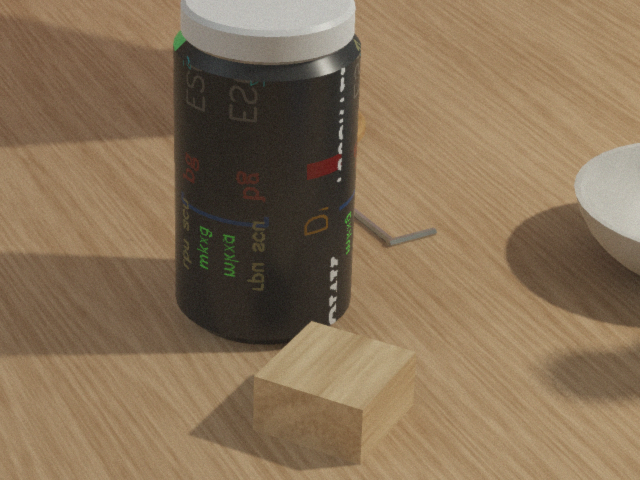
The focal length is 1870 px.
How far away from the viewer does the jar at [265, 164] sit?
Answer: 77.0 cm.
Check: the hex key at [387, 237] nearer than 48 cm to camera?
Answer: No.
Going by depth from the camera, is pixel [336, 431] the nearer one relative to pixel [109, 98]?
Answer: Yes.
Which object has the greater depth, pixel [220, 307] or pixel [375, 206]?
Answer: Pixel [375, 206].
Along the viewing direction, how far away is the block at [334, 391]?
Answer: 74.0 cm.
